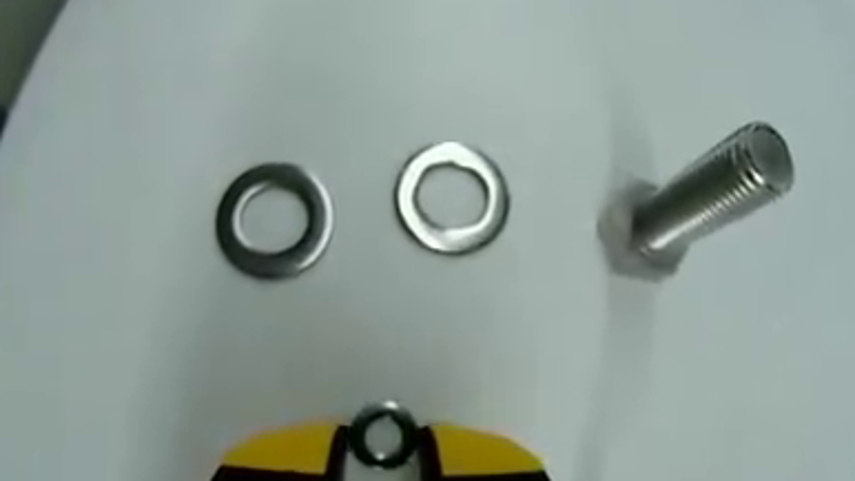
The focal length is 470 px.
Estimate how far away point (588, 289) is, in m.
0.133
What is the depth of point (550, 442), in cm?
11.9
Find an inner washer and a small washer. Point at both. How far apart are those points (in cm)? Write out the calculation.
Inner washer: pixel (448, 156), depth ≈ 14.6 cm
Small washer: pixel (255, 262), depth ≈ 13.6 cm
Difference in the image plane ≈ 6.7 cm
Depth difference = 14.6 − 13.6 = 1.0 cm
Total distance = √(difference in the image plane² + depth difference²) = √(6.7² + 1.0²) = 6.8 cm
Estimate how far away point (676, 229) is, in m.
0.110
